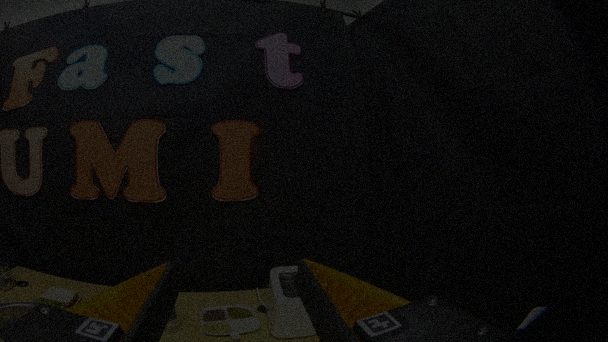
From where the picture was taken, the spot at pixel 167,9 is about 0.689 metres away.
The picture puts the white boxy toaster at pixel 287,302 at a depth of 0.461 metres.
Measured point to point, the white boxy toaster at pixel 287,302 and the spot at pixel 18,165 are 0.999 metres apart.
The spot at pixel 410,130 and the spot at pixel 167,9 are 1.080 metres apart.
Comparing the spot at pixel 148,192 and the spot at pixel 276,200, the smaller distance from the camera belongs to the spot at pixel 148,192.
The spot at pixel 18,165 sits 0.419 metres from the camera.
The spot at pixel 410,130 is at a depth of 0.838 metres.
